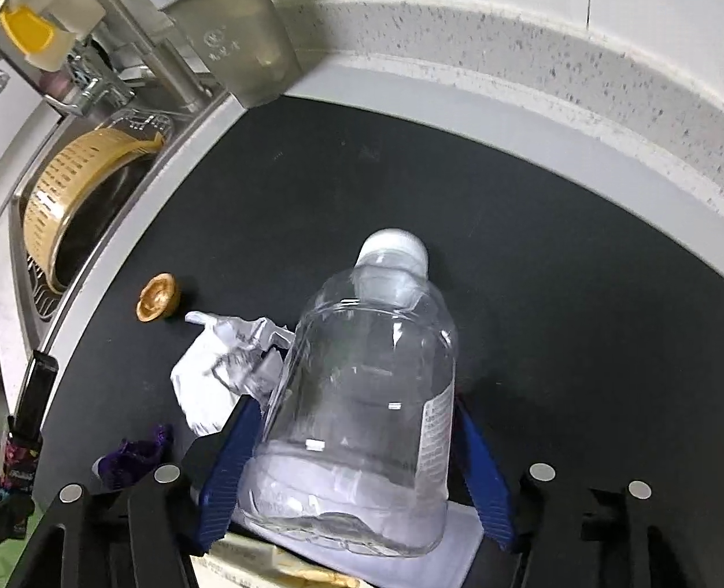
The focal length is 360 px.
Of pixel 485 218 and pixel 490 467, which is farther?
pixel 485 218

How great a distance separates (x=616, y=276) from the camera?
0.490ft

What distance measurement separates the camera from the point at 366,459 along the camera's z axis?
0.288ft

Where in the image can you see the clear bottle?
(364, 414)

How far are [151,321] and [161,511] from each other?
195 millimetres

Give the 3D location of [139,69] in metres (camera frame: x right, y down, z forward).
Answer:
(-0.446, -0.470, 0.511)

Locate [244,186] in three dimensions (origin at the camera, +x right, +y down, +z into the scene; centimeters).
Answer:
(-8.5, -7.9, 24.2)

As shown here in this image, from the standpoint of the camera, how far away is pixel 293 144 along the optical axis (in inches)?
9.67

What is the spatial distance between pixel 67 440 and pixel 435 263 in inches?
12.60

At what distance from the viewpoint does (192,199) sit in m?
0.255

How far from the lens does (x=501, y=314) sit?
0.160m

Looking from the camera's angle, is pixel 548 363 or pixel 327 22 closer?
pixel 548 363

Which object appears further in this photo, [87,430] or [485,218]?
[87,430]

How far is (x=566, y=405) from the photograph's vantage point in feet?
0.444

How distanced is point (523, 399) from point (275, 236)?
0.167m

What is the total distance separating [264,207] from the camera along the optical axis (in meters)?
0.226

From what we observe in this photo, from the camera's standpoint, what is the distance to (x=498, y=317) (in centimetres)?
16.0

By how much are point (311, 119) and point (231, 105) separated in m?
0.114
